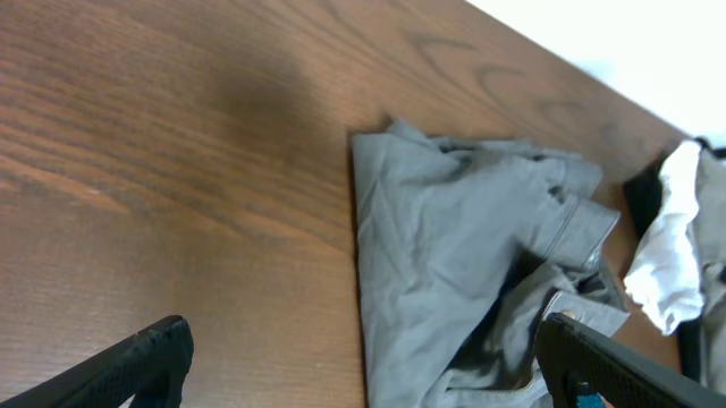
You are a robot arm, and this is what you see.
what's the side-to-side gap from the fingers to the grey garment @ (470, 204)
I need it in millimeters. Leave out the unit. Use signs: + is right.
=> 91
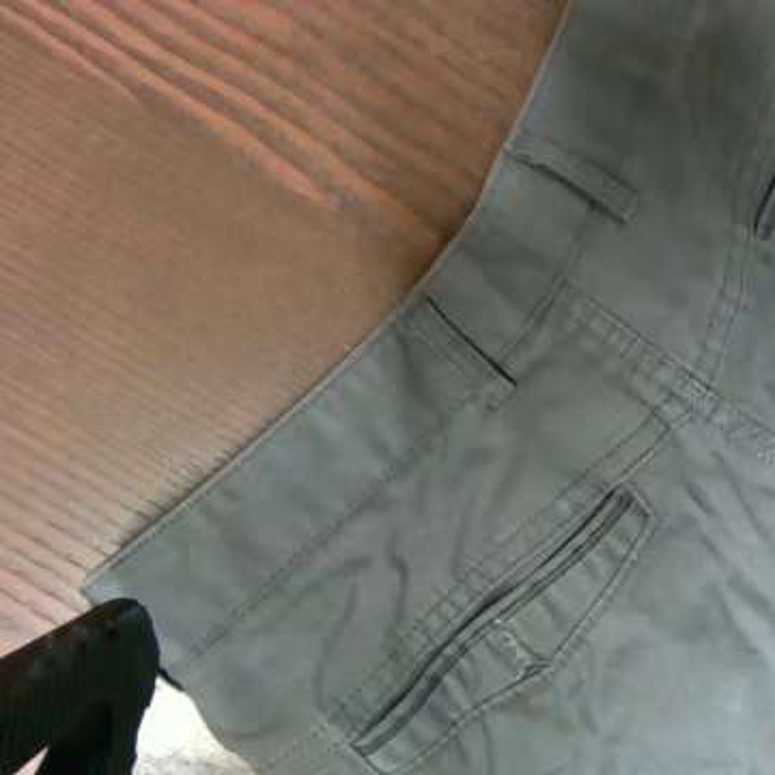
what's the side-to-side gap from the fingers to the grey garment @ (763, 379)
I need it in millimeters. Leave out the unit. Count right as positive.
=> 109
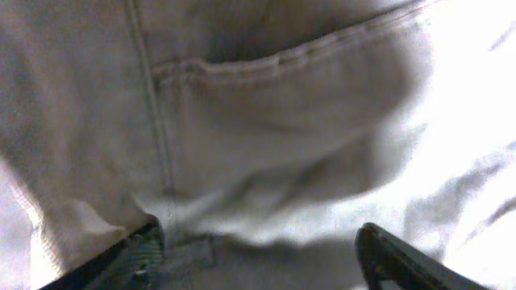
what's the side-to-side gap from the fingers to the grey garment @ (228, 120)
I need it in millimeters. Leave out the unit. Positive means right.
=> -12
